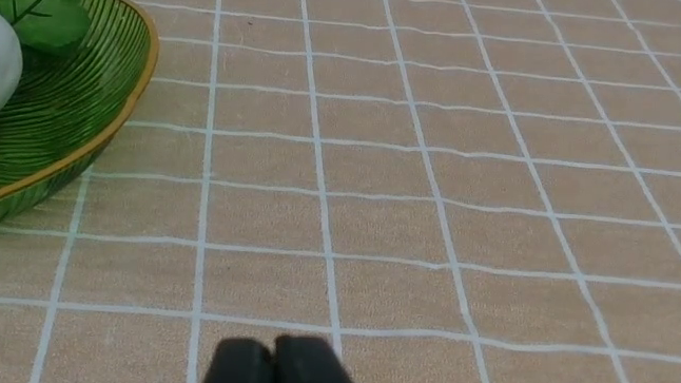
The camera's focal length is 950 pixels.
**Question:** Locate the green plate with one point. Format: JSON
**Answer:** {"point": [54, 112]}

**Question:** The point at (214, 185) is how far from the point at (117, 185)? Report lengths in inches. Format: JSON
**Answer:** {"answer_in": 1.6}

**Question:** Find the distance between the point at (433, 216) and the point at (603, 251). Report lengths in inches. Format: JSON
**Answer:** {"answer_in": 2.7}

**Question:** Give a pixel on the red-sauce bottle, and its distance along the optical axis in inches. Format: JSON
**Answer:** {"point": null, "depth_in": null}

